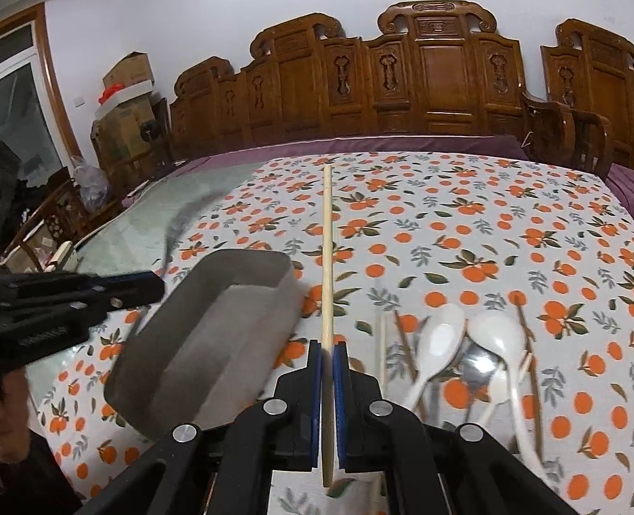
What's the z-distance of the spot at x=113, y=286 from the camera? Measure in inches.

5.5 inches.

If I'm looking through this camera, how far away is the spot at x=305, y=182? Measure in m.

0.569 metres.

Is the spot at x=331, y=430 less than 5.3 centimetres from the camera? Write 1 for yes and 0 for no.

0

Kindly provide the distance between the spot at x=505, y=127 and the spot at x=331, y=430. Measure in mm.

1270 millimetres.

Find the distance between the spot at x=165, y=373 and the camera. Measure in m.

0.252 metres.

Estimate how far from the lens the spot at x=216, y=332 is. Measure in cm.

28.6 centimetres.

